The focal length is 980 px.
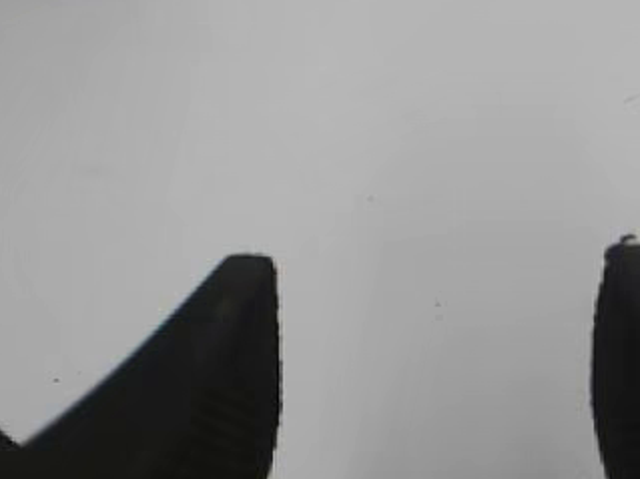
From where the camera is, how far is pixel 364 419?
0.309 meters

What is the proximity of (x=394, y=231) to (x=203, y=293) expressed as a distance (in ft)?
0.765

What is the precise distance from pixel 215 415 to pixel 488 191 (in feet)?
0.856

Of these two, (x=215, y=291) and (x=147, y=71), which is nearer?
(x=215, y=291)

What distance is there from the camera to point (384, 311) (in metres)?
0.325

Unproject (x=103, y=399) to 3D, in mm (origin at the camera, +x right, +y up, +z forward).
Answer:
(-18, -13, 90)

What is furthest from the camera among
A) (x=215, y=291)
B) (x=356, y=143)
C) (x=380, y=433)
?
(x=356, y=143)

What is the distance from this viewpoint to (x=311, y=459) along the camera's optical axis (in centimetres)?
30.5

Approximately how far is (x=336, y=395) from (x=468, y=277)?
0.191ft

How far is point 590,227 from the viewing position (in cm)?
33.5

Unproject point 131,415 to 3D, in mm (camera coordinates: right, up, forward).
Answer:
(-15, -14, 87)

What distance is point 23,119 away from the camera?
1.197ft

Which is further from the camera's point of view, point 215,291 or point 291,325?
point 291,325

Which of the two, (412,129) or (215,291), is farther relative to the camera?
(412,129)

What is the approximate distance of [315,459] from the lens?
305mm

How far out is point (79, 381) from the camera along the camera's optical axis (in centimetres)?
32.0

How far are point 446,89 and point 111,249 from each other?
13.1cm

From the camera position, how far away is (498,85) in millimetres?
363

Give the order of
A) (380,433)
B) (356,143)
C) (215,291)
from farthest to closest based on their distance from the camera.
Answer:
(356,143)
(380,433)
(215,291)

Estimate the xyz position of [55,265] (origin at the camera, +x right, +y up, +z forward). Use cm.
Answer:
(-8.5, -0.7, 33.8)

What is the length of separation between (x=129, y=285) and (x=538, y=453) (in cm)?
14.0

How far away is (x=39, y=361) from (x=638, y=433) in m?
0.252

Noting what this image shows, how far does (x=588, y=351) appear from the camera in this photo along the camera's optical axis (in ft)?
1.034
